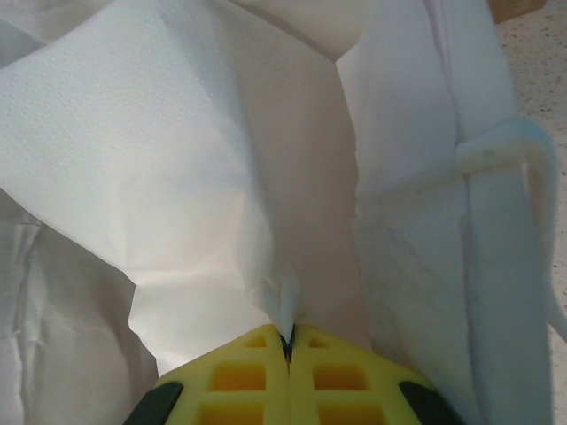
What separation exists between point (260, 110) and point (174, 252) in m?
0.056

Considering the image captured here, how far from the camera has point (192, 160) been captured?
106 millimetres

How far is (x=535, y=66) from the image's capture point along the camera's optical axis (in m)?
0.266

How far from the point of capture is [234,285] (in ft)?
0.371

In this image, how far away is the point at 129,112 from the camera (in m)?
0.102

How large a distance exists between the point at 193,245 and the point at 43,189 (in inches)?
2.01

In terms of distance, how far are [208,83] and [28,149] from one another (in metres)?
0.059

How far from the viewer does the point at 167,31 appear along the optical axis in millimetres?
92

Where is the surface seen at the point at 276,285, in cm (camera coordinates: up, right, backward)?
(-1.9, -0.2, -9.3)

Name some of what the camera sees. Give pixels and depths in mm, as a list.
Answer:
- white napkin (178,159): 107 mm

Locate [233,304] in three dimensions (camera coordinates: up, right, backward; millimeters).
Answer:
(-29, -17, -113)

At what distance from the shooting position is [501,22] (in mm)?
278

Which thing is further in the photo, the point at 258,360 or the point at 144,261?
the point at 144,261

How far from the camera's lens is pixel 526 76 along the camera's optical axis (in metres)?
0.268

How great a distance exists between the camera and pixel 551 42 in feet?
0.868

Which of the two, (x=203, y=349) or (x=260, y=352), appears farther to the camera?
(x=203, y=349)

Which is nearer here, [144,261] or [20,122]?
[20,122]

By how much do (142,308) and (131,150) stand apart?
2.24 inches
